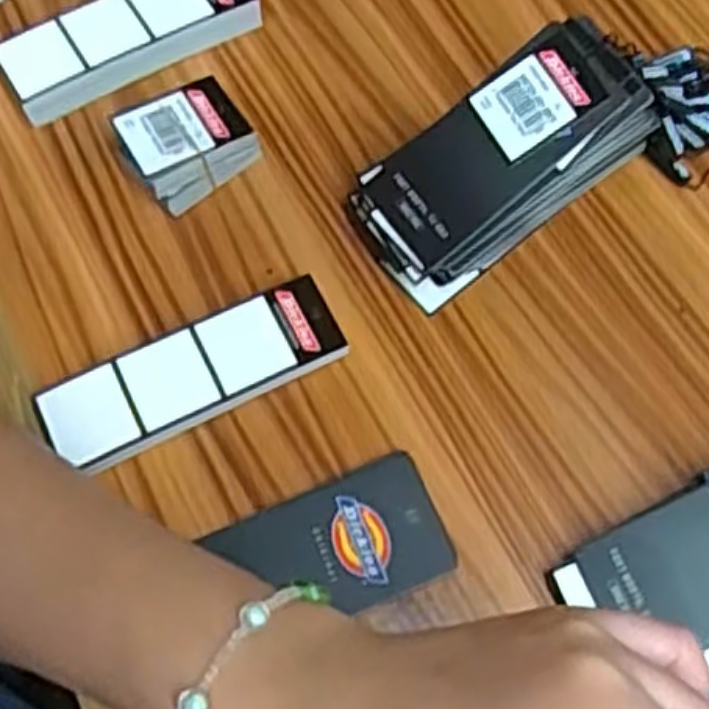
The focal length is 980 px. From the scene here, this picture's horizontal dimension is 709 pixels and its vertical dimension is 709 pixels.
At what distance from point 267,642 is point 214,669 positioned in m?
0.015

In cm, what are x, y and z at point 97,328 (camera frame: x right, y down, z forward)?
(-10.9, -1.2, 43.2)

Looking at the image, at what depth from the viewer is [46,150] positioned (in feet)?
1.512

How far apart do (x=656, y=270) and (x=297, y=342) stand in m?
0.167

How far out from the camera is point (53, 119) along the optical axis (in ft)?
1.517

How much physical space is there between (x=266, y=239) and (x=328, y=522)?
0.131 meters

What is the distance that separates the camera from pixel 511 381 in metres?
0.419

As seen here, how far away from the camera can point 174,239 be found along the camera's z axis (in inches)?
17.63

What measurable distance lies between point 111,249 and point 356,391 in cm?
13.1

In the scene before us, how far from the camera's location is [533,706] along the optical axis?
0.214m

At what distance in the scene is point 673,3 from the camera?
1.647ft

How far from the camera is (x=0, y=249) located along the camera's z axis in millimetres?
449

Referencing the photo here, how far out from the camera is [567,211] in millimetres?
444

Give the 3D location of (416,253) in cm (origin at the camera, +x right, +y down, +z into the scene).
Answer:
(2.6, -4.3, 40.9)

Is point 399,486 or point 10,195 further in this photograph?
point 10,195

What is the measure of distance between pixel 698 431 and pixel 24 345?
288 mm

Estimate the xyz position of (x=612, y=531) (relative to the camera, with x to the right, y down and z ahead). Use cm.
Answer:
(10.1, 6.9, 37.9)

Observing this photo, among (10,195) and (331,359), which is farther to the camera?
(10,195)

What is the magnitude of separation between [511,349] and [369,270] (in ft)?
0.234

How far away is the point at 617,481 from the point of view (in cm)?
40.0

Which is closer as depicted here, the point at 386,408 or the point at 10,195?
the point at 386,408
